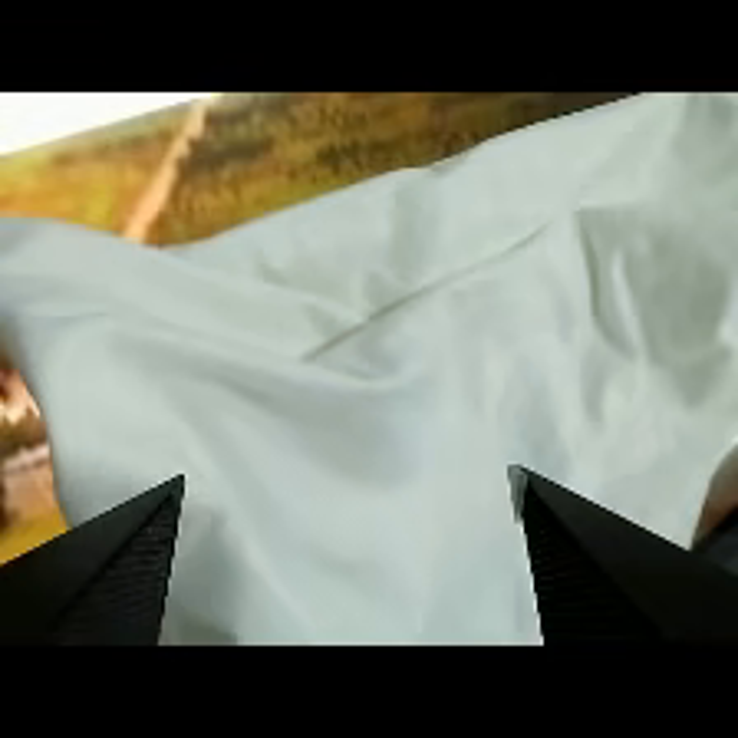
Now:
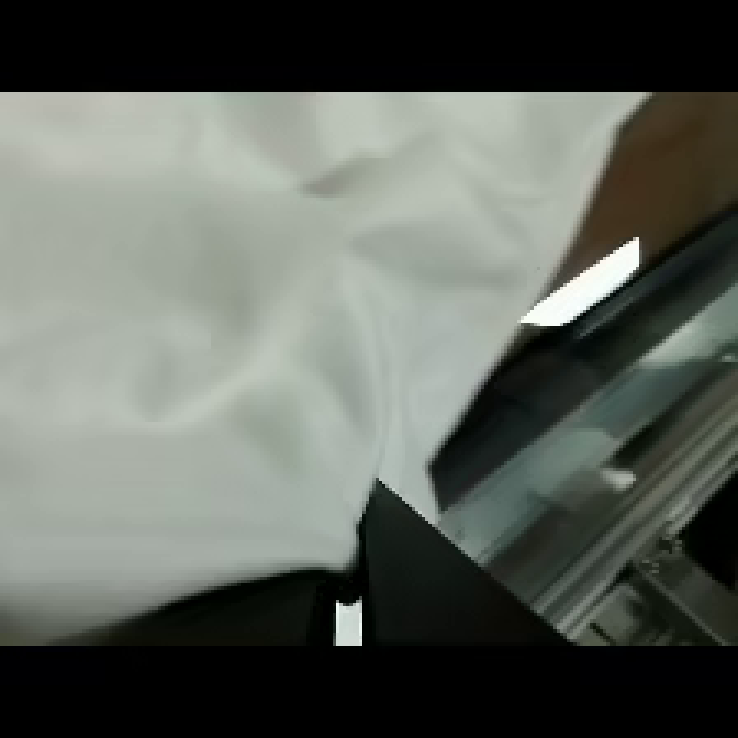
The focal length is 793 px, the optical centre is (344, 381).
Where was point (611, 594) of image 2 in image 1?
out of view
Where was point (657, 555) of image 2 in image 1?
out of view
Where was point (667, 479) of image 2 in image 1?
out of view
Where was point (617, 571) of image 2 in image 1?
out of view
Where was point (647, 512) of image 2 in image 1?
out of view
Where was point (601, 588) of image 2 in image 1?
out of view
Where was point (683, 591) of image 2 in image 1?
out of view
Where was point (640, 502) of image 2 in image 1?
out of view
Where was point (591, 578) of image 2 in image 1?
out of view
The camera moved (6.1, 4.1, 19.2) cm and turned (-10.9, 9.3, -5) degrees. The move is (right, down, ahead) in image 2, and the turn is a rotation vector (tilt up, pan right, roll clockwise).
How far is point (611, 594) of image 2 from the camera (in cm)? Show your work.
Same point in image 1: out of view, so can't triangulate
Depth ≈ 40.5 cm
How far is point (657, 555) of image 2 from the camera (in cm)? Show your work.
Same point in image 1: out of view, so can't triangulate
Depth ≈ 41.4 cm
